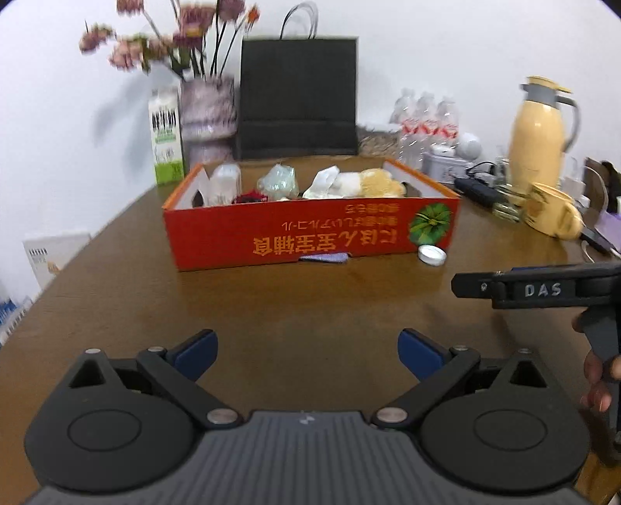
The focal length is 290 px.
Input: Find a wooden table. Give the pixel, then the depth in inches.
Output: (116, 280), 11.0 in
